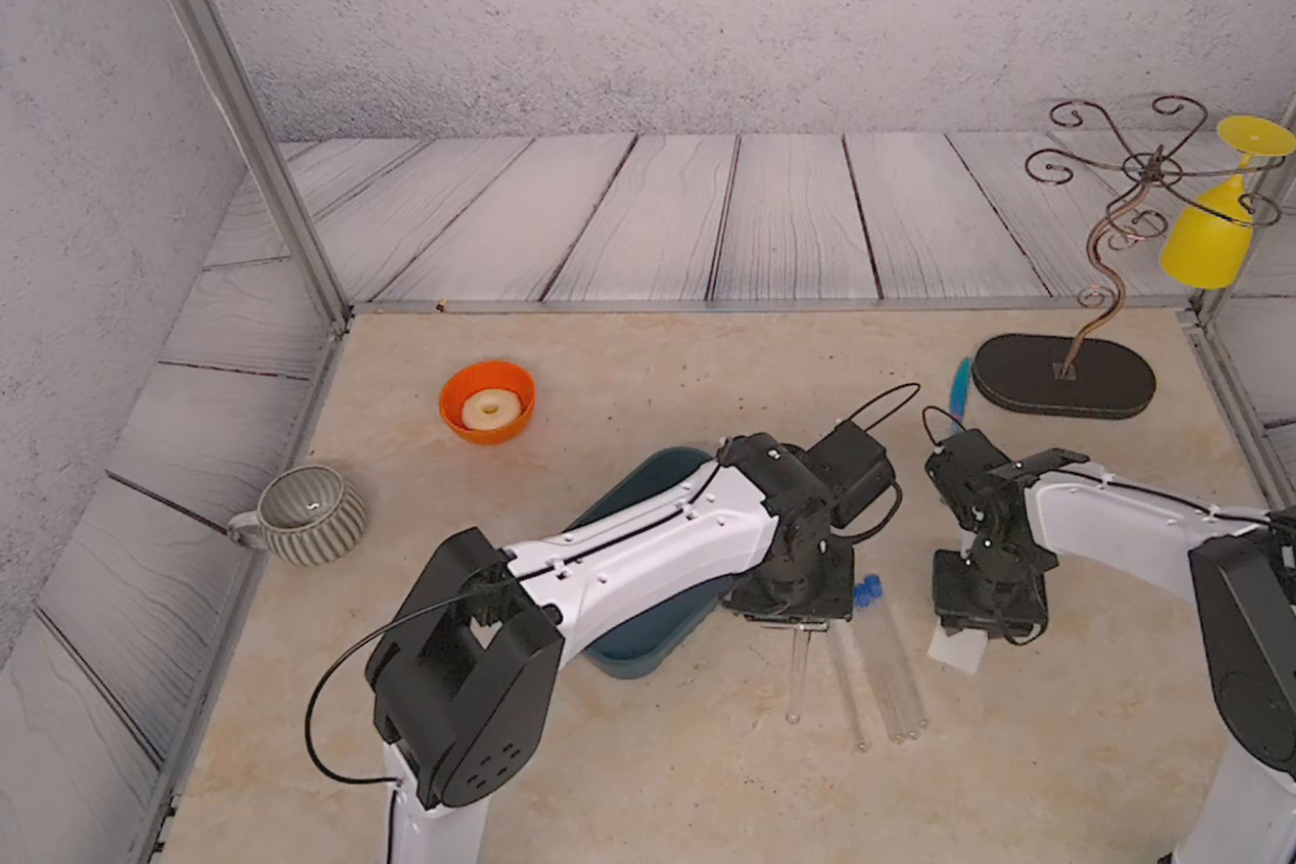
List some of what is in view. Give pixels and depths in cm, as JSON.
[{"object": "yellow plastic goblet", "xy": [1191, 243], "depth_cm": 96.0}, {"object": "orange plastic bowl", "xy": [486, 403], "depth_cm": 108.6}, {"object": "grey striped ceramic mug", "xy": [307, 515], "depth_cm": 102.1}, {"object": "cream ring donut", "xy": [494, 407], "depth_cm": 108.3}, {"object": "black metal scroll stand", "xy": [1041, 375], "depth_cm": 113.9}]
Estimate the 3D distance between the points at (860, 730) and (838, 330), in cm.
52.6
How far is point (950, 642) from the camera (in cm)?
92.2
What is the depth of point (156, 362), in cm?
89.2
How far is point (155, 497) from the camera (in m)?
0.883
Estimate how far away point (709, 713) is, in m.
0.883
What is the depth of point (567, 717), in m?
0.886
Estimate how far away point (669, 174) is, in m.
1.119
